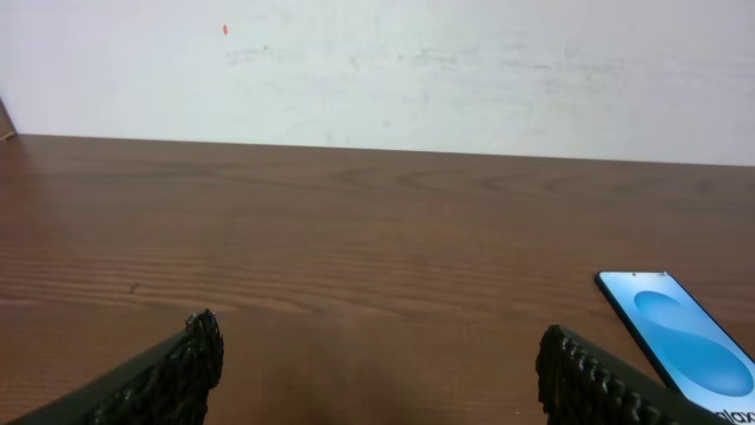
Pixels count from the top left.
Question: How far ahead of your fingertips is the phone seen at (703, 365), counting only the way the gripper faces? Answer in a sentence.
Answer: I'd say 5.3 inches.

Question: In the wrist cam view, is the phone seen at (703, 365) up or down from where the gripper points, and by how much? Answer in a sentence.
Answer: Moving 6.1 inches down aligns it.

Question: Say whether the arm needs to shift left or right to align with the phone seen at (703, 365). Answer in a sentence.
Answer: It's right for the phone seen at (703, 365).

